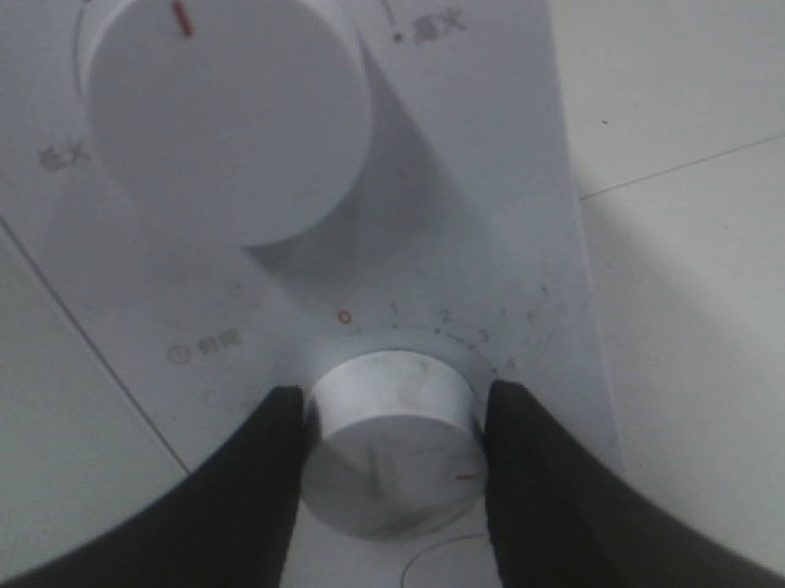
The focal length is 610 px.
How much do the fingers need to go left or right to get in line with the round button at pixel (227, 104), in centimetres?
2.2 centimetres left, approximately.

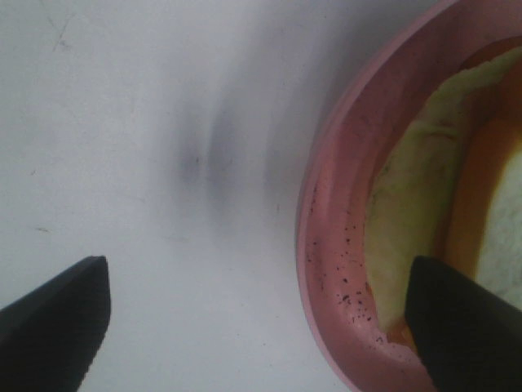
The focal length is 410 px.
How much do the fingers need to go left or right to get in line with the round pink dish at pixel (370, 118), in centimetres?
4.9 centimetres right, approximately.

